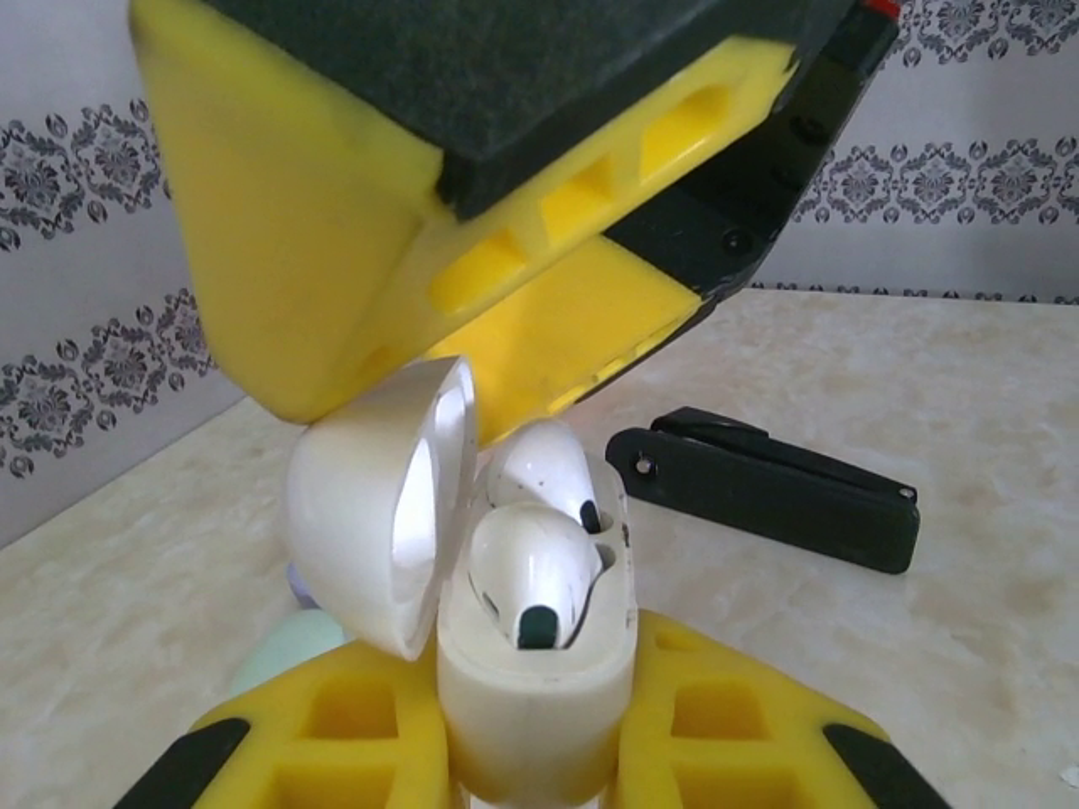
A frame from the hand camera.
(1) i need the depth for the whitish earbud at pixel (x=533, y=560)
(in inches) Digits only.
Solution: 2.5
(2) Estimate the camera's range to the lid at pixel (x=380, y=472). (in inches) Digits only.
Solution: 2.4
(3) How wide do my fingers need to spread to hold the whitish earbud at pixel (x=533, y=560) (inches)? Digits only.
Solution: 0.5
